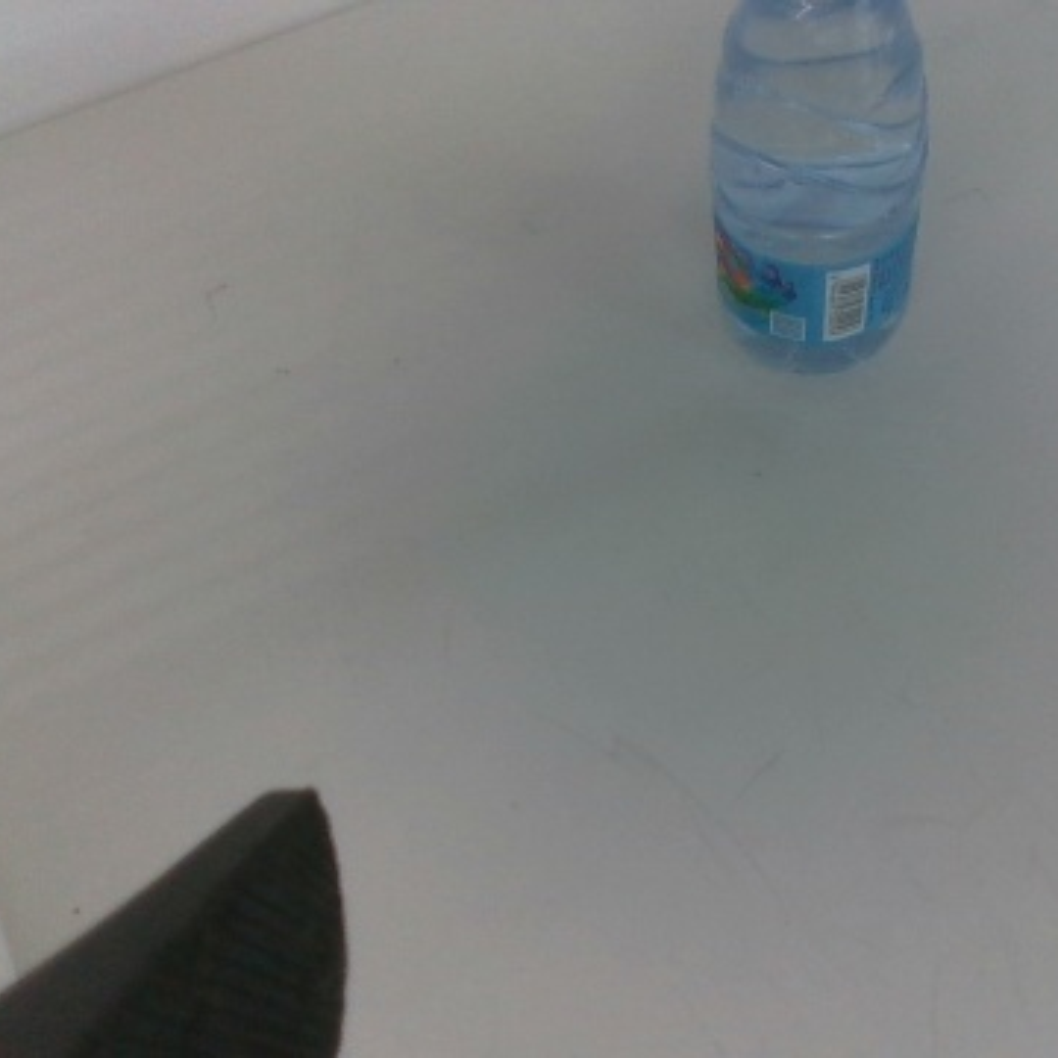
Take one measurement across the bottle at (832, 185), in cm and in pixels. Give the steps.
Real span ~ 6.3 cm
Endpoints: (712, 185), (924, 185)
Span in pixels = 924 - 712 = 212 px
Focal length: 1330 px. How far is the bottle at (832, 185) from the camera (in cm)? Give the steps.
Depth = focal length * real span / span in pixels = 1330 * 6.3 / 212 = 39.5 cm
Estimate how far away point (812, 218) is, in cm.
38.7
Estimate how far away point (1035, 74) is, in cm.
52.4
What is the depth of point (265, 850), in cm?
10.1
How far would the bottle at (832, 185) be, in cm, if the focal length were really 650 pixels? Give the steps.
Depth = focal length * real span / span in pixels = 650 * 6.3 / 212 = 19.3 cm
